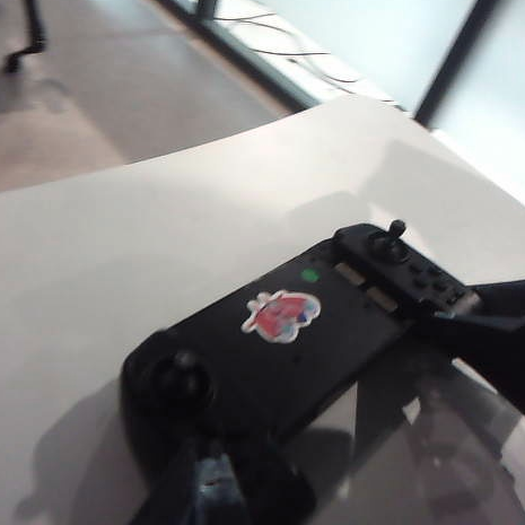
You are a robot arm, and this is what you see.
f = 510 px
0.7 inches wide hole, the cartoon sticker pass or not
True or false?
false
